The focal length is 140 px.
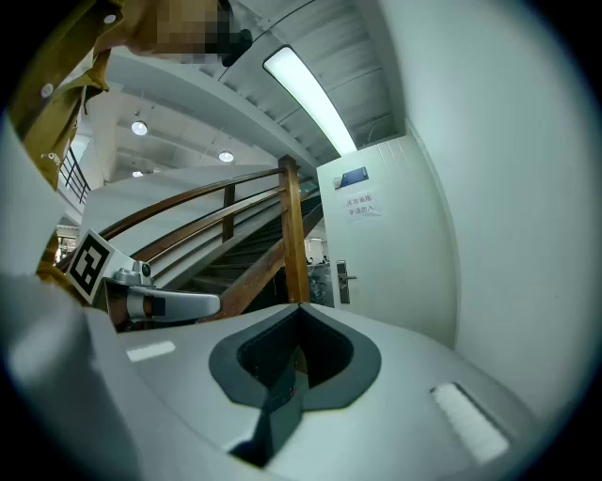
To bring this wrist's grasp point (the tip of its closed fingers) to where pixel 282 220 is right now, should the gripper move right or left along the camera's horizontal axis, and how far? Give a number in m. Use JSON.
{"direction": "left", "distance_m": 0.180}

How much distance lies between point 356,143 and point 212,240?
95.75 inches

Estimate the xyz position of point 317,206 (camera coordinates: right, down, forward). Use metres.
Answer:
(0.252, -0.497, 2.171)

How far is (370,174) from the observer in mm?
977

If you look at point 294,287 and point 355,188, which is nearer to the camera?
point 355,188

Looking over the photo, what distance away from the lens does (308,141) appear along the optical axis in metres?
1.545

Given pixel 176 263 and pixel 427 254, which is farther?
pixel 176 263

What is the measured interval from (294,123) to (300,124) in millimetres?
63

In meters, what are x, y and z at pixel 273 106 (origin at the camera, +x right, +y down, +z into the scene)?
(-0.269, -1.268, 1.064)

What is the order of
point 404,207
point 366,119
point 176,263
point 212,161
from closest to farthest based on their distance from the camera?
point 404,207 < point 366,119 < point 176,263 < point 212,161

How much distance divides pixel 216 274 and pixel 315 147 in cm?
194.3

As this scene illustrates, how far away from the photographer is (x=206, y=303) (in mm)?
131

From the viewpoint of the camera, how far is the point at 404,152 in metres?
0.824

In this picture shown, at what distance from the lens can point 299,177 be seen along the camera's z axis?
6.196 feet

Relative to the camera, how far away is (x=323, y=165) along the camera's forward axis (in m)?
1.216

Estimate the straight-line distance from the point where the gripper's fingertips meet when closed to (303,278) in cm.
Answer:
124.1

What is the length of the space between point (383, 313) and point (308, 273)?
1.021 metres

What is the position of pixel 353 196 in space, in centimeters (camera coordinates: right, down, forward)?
(40.5, -32.3, 104.9)

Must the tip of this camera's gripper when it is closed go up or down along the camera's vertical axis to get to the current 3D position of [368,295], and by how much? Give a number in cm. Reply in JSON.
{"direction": "down", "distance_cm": 36.4}

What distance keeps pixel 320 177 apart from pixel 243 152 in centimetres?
196.6

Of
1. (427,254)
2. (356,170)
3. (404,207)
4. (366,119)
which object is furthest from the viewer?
(366,119)

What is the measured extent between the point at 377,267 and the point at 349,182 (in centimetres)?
68.6

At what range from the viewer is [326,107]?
0.837 metres

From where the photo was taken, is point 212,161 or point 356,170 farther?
point 212,161

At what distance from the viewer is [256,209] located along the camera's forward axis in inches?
110.25

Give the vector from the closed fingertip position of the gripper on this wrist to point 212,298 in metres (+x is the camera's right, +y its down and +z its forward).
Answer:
(-0.094, 0.015, 0.032)

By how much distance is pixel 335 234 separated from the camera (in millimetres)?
1115
